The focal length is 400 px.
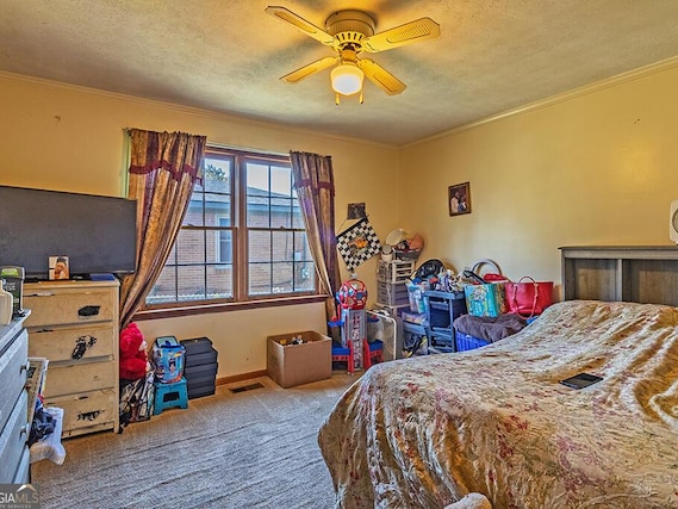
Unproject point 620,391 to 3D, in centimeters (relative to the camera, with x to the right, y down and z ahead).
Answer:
(113, 55, 157)

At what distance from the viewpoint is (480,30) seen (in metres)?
2.20

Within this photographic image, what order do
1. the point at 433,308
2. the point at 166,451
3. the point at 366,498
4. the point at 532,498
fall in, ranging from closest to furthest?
the point at 532,498, the point at 366,498, the point at 166,451, the point at 433,308

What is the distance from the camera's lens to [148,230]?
127 inches

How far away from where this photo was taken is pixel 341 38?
2076mm

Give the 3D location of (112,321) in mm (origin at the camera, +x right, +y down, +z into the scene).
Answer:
(-1528, 451, 2700)

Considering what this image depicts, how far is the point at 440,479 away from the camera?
4.57 ft

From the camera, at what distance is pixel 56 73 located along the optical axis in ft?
9.15

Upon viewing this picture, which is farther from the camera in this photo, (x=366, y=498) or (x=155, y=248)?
(x=155, y=248)

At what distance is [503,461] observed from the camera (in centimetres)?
126

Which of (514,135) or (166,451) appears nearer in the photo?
(166,451)

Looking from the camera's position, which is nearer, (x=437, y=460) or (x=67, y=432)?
(x=437, y=460)

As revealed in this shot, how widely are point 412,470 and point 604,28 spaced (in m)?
2.49

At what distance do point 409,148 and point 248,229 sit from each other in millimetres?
2155

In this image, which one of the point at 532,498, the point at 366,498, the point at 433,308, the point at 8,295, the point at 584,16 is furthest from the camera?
the point at 433,308

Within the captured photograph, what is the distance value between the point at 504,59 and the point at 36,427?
10.2 ft

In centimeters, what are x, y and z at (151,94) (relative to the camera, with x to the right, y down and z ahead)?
(-148, -127, 317)

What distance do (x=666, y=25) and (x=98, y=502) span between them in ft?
12.8

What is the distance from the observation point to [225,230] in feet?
12.4

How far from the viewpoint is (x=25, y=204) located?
2.68 m

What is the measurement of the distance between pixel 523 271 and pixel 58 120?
155 inches

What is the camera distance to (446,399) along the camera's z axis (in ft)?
4.97

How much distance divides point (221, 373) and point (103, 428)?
3.59ft
